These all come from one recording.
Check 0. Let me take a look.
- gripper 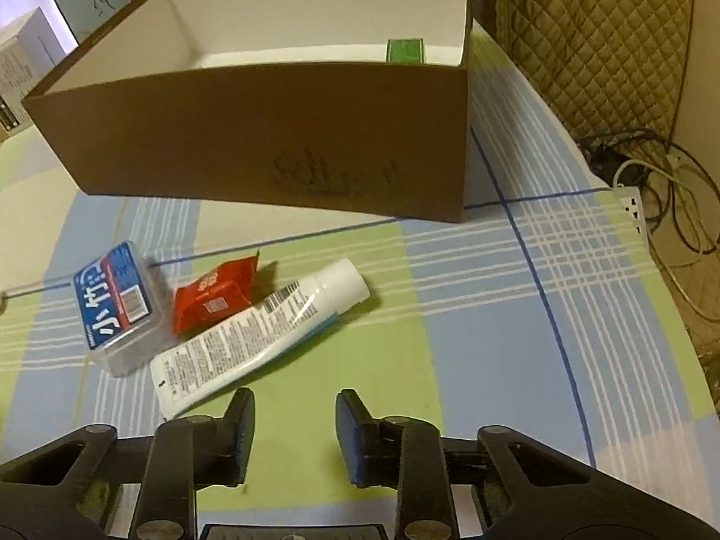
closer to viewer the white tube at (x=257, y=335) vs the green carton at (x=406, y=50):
The white tube
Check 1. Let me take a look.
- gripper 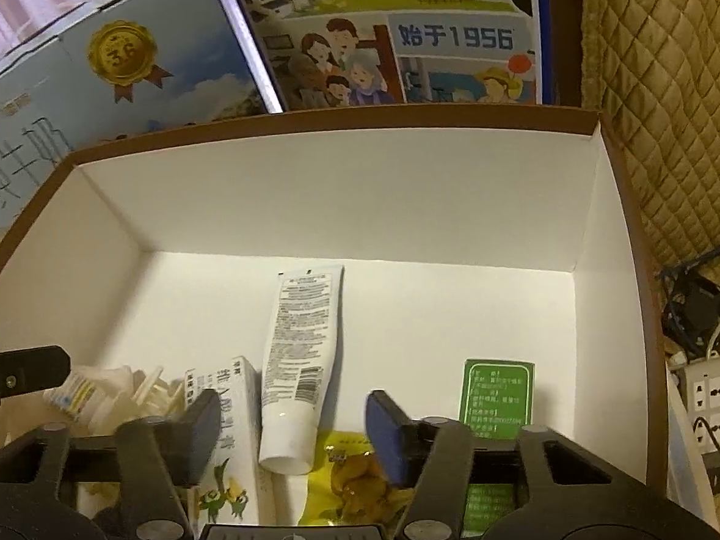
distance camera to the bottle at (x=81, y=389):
25 centimeters
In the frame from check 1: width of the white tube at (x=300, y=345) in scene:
4 centimeters
